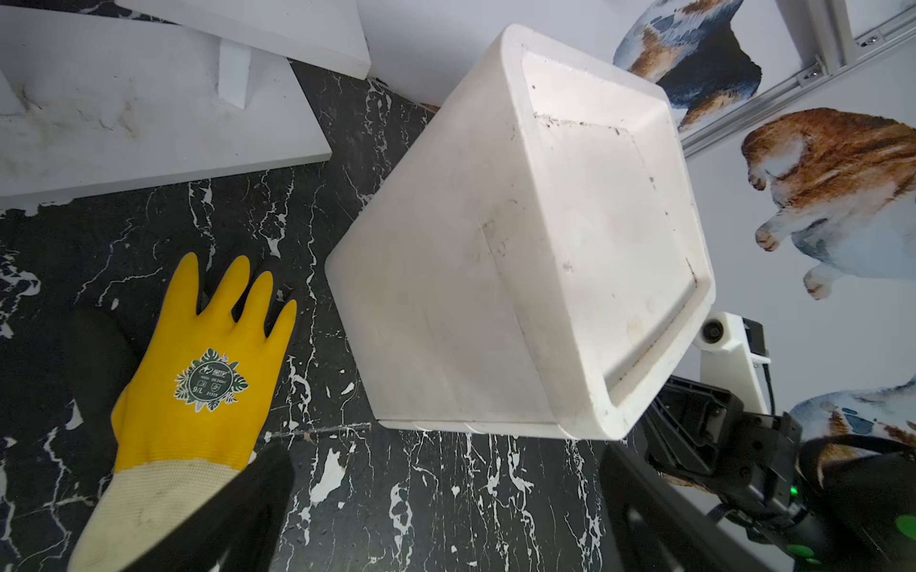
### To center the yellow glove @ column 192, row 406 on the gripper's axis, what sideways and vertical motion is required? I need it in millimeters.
187mm to the left, then 96mm down

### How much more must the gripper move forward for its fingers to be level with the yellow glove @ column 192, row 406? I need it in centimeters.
about 10.8cm

